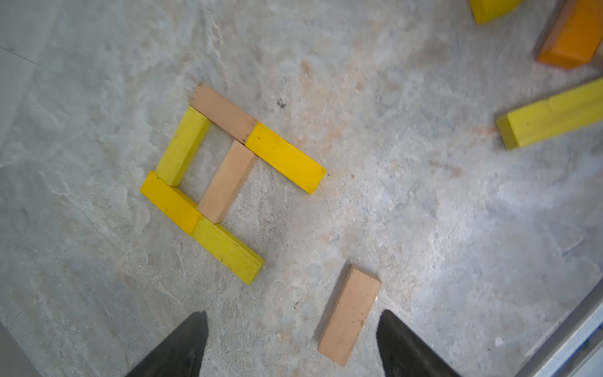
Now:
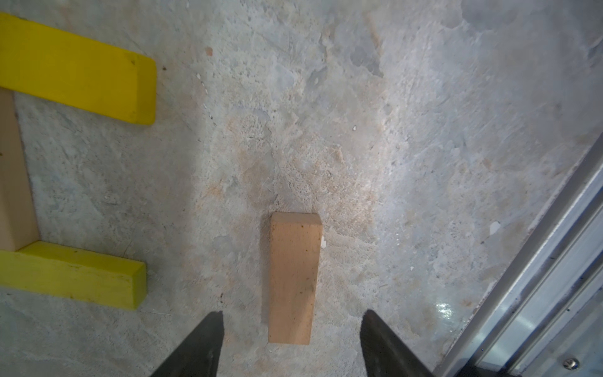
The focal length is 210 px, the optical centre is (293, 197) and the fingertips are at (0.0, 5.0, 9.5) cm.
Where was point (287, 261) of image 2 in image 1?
[352, 296]
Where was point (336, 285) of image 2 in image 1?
[374, 333]
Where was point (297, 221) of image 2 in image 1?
[367, 274]
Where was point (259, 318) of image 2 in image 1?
[312, 332]
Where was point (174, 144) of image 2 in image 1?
[315, 207]
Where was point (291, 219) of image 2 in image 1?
[363, 272]
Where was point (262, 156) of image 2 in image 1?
[358, 231]
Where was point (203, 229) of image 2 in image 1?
[307, 256]
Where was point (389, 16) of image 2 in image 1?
[446, 194]
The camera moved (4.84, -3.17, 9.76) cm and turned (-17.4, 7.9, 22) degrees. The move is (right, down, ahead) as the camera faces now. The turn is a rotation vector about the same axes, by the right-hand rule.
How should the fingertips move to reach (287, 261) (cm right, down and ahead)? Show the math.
Same point in image 1: (352, 296)
Lens distortion: small, but non-square pixels can throw off triangulation
Estimated depth: about 12.4 cm
Right of the camera: about -0.3 cm
Down from the camera: about 3.5 cm
From the fingertips = (right, down, depth) - fingertips = (-0.3, 3.5, 12.4) - (0.0, 5.0, 9.5) = (-0.3, -1.5, 2.9) cm
If I closed now, would that point be between the fingertips? no
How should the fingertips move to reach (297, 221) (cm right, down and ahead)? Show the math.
Same point in image 1: (367, 274)
Lens distortion: small
Without the rotation = (367, 274) rotated by (17.4, -7.9, -22) degrees = (344, 182)
Parallax in x = 344 - 297 = 47 px
Pixels from centre = 344 - 293 = 51 px
Depth = (focal length * move right - pixels from centre * move ahead) / parallax = (210 * 4.84 - 51 * 9.76) / 47 = (1016.4 - 497.76) / 47 = 518.64 / 47 = 11.0 cm
Right of the camera = (x - centre x) * depth / focal length = (297 - 293) * 11.0 / 210 = 0.2 cm
Down from the camera = (y - centre y) * depth / focal length = (221 - 197) * 11.0 / 210 = 1.3 cm
From the fingertips = (right, down, depth) - fingertips = (0.2, 1.3, 11.0) - (0.0, 5.0, 9.5) = (0.2, -3.7, 1.5) cm
If I closed now, would that point be between the fingertips? no
